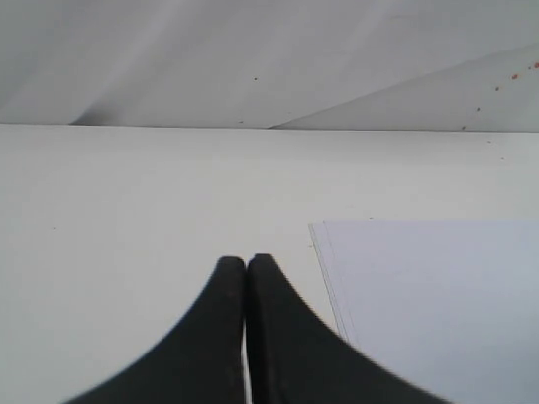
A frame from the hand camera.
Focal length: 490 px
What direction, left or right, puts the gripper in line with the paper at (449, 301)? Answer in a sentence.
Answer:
In this image, the paper sits on the gripper's right.
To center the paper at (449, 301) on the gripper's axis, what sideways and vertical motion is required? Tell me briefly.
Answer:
You'd move 171 mm right and 166 mm down.
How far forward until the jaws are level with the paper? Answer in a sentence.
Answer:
The approach depth from the fingertips to the paper is about 247 mm.
